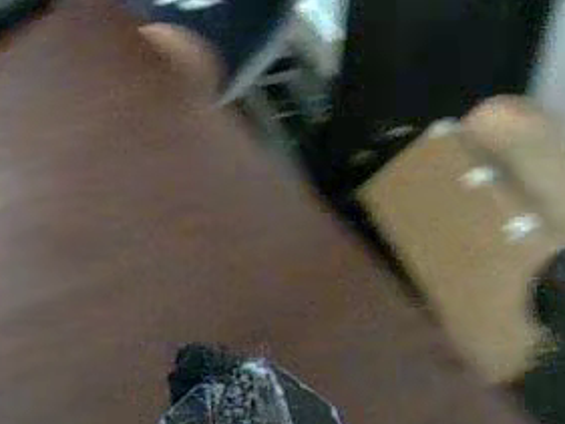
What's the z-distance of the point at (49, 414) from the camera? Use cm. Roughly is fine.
Approximately 26 cm
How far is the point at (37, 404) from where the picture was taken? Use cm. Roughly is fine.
Approximately 26 cm
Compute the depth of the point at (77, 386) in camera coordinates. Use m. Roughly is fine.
Approximately 0.27 m
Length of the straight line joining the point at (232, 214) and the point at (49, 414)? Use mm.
Approximately 125 mm
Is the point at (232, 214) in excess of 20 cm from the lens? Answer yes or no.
Yes
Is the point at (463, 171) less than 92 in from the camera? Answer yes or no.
Yes
